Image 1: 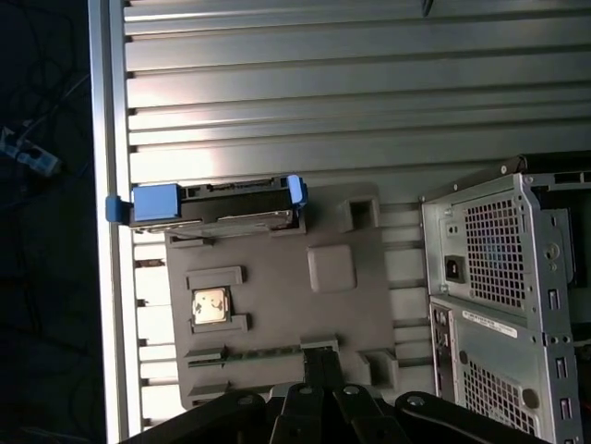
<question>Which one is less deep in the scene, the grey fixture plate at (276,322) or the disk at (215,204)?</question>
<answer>the disk</answer>
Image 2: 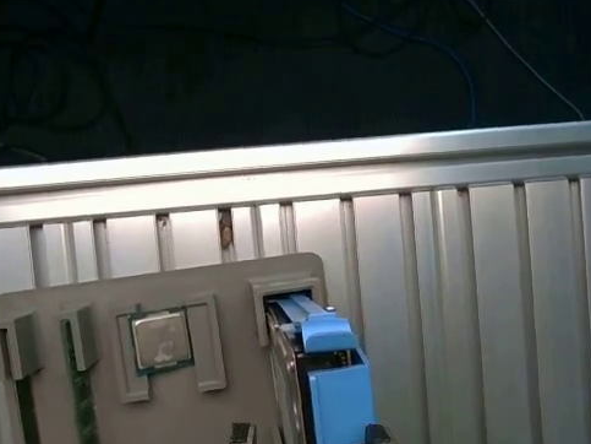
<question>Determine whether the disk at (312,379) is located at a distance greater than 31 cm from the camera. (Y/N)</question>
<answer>N</answer>
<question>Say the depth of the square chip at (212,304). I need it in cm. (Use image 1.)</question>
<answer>35.4 cm</answer>
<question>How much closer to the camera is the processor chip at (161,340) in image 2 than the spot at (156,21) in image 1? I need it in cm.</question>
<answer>9.7 cm</answer>
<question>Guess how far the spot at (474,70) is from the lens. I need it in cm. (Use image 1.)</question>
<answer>38.7 cm</answer>
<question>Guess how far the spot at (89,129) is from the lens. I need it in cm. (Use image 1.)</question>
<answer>118.6 cm</answer>
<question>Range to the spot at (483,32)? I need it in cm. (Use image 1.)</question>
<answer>38.9 cm</answer>
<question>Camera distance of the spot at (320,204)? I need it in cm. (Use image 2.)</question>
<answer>32.0 cm</answer>
